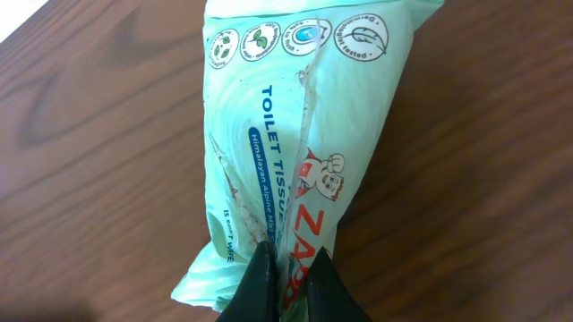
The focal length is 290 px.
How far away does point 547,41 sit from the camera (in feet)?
0.317

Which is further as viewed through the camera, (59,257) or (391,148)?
(59,257)

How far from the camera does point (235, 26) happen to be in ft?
0.341

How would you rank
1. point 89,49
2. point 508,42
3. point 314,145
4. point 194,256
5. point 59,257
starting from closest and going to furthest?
point 314,145 → point 508,42 → point 194,256 → point 59,257 → point 89,49

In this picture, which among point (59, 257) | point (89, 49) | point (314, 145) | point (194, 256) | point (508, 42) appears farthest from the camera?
point (89, 49)

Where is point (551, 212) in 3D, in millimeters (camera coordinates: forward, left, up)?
(89, -83, -16)

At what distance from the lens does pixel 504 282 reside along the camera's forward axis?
0.296ft

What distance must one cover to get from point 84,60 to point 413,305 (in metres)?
0.225

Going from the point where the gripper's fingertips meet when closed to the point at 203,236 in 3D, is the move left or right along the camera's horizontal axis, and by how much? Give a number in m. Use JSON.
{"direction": "left", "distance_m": 0.037}

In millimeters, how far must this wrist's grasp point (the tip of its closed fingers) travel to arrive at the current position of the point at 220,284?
27

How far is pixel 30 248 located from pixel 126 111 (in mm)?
106

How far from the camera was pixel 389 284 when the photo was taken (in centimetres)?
10.2

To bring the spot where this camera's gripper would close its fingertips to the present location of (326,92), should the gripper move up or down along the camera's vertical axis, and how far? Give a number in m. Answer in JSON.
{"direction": "up", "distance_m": 0.054}

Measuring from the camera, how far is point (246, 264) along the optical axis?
0.326 feet

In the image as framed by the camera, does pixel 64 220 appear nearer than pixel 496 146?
No

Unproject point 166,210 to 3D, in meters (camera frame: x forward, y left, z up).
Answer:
(0.143, 0.058, -0.025)

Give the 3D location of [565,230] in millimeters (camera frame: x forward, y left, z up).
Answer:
(87, -85, -21)

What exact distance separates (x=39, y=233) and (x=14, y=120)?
0.090 m

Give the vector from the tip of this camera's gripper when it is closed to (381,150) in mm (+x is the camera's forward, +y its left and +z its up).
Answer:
(15, -37, 38)

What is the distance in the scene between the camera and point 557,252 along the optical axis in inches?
3.42

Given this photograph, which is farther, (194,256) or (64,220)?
(64,220)

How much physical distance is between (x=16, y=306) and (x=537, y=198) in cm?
26.4

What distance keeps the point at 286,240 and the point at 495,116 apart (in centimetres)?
8.3

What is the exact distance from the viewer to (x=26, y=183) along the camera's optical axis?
188mm

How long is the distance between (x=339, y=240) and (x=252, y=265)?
0.146ft

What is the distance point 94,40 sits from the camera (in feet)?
0.610

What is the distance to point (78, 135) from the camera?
0.177 m
